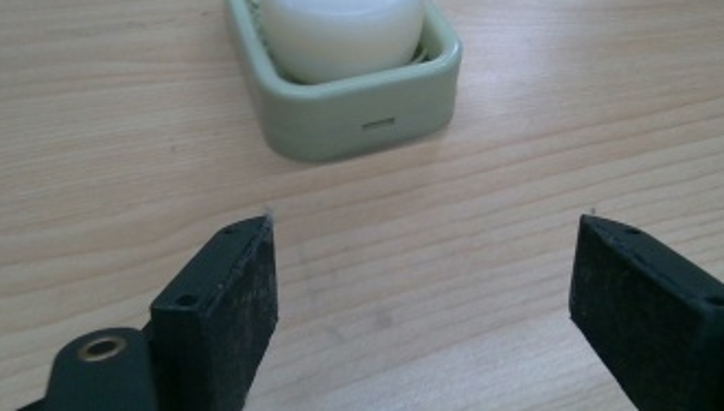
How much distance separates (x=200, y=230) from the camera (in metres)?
0.18

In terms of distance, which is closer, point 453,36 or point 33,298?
point 33,298

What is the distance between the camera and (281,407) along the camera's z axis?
5.49 inches

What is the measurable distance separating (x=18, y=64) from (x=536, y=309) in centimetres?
25.5

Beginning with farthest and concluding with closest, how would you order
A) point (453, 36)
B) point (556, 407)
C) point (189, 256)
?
point (453, 36) > point (189, 256) > point (556, 407)

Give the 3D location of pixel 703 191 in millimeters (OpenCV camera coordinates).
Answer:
(142, -6, 193)

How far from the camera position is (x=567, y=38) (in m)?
0.26

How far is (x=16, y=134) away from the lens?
0.20 m

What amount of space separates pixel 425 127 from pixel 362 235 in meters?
0.06

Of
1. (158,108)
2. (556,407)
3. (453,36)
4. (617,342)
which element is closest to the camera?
(617,342)

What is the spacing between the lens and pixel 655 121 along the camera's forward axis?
8.58 inches

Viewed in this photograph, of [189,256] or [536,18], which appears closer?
[189,256]

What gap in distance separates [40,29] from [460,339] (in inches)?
10.03

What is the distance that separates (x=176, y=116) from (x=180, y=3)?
90mm

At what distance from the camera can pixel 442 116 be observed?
0.21 metres

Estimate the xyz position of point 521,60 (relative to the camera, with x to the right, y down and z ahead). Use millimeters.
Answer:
(82, -74, 243)

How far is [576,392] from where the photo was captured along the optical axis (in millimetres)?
143

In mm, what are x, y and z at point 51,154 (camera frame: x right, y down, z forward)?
(-127, -21, 198)

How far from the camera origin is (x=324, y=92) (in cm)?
17.6

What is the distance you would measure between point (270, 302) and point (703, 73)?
25.8cm

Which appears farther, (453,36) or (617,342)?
(453,36)

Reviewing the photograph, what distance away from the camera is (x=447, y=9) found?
269 mm

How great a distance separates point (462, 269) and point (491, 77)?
11.1 cm
